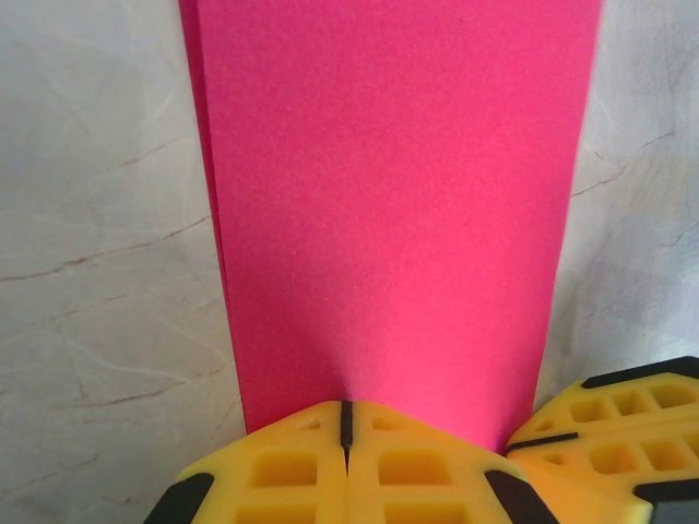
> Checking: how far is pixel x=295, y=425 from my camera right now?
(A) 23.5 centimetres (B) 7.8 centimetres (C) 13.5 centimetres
B
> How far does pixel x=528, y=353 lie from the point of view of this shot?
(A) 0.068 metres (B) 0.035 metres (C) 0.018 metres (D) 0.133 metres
D
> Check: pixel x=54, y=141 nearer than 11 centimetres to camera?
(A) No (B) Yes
B
